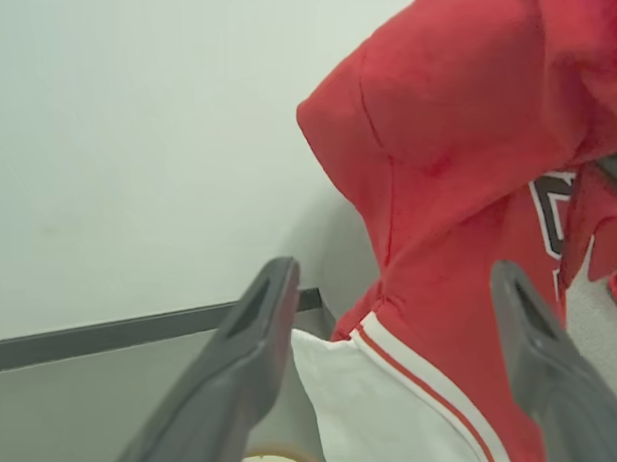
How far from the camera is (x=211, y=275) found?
2.438 feet

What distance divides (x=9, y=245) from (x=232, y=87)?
303 millimetres

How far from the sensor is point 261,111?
0.623m

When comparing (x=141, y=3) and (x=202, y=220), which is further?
(x=202, y=220)

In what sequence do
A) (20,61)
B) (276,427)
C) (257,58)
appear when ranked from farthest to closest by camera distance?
(276,427) > (257,58) > (20,61)

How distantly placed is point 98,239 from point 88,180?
81mm

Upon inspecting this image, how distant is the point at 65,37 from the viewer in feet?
1.621

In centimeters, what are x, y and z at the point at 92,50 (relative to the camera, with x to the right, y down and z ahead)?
(-20.4, -17.3, 51.0)

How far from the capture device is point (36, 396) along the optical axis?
2.131ft

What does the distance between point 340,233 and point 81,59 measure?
1.188 feet

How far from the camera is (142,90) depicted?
0.552 metres

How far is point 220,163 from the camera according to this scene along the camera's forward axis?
2.104ft

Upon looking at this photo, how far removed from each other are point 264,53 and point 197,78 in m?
0.081

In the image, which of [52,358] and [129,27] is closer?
[129,27]

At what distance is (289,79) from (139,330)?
0.413 m

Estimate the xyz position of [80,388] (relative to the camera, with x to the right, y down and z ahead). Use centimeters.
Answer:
(-29.3, 20.7, 67.0)

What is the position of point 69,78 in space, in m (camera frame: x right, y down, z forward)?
(-0.228, -0.147, 0.516)

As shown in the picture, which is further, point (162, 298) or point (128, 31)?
point (162, 298)

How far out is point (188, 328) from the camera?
776 millimetres

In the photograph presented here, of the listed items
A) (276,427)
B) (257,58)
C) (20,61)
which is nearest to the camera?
(20,61)

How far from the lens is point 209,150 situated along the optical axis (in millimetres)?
624

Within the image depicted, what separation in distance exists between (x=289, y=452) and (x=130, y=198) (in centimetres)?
34.8

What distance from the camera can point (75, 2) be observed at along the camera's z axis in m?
0.481
